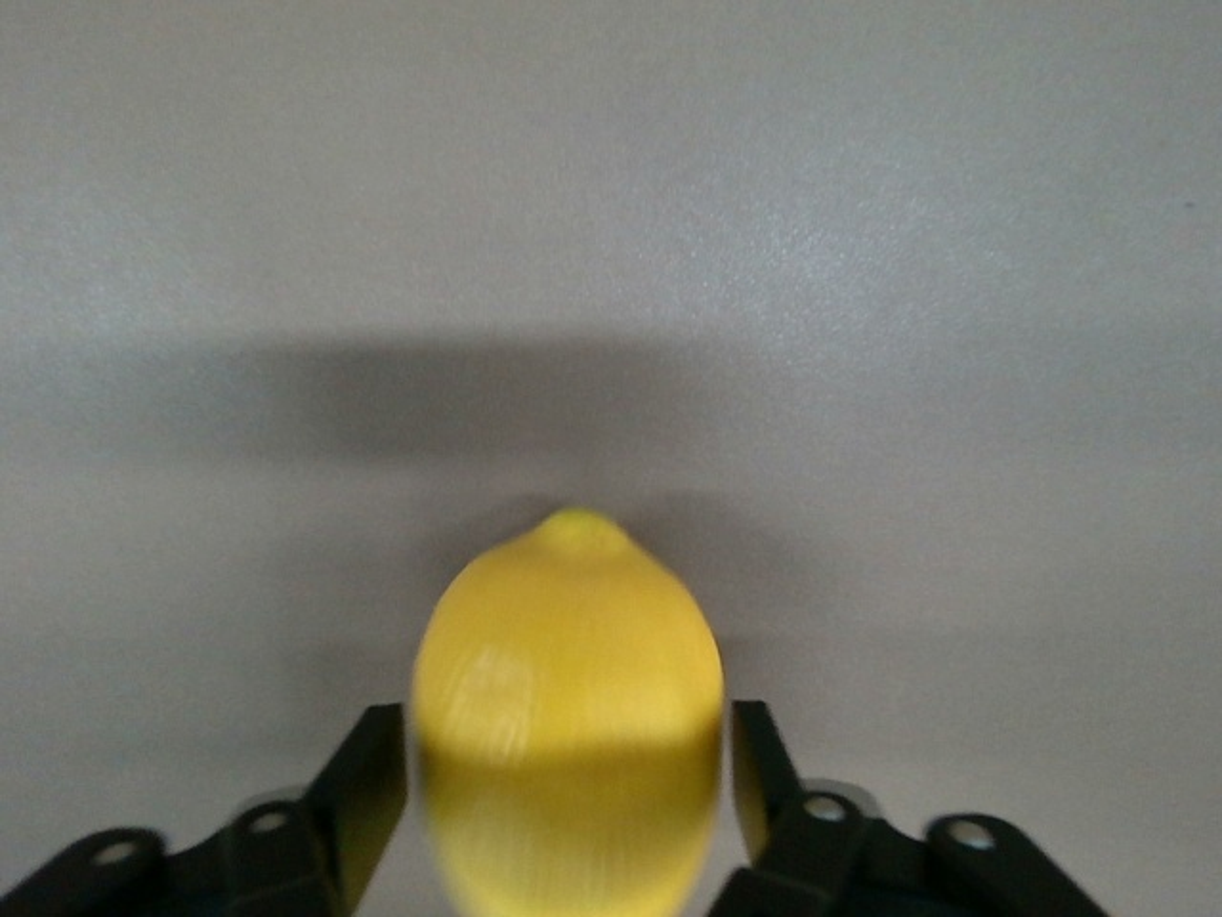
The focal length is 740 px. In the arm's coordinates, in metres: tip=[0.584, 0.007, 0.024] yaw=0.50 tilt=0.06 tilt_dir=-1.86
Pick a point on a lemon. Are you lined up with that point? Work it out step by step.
Lemon: at (566, 682)
Spot straight below the gripper: (567, 730)
Offset right in the image ~ 0.003 m
Offset up in the image ~ 0.021 m
Image right, in the arm's axes = (cos(yaw), sin(yaw)) = (cos(0.50), sin(0.50)) = (0.878, 0.479)
Image up, in the arm's axes = (-sin(yaw), cos(yaw)) = (-0.479, 0.878)
Move = offset right * image right + offset up * image up = 0.003 * (0.878, 0.479) + 0.021 * (-0.479, 0.878) = (-0.007, 0.020) m
Target = tip + move = (0.584, 0.007) + (-0.007, 0.020) = (0.577, 0.027) m
Length of the move = sqrt((-0.007)**2 + 0.020**2) = 0.021 m
Lined up (within 0.02 m)? 0.021 >= 0.02, so no
